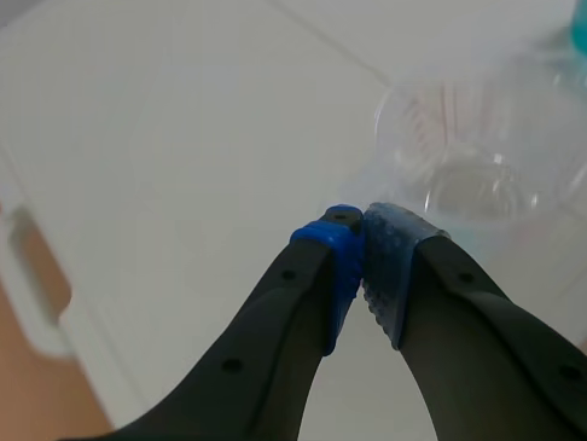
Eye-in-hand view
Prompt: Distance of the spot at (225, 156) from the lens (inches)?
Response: ~13.8 inches

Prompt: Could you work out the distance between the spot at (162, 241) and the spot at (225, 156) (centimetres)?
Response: ~7.5 centimetres

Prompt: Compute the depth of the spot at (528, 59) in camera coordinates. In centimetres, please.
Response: ~32.2 centimetres

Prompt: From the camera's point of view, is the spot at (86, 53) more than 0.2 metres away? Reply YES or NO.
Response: YES

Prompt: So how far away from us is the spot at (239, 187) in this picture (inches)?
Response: ~13.1 inches

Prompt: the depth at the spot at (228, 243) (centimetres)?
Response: ~31.4 centimetres

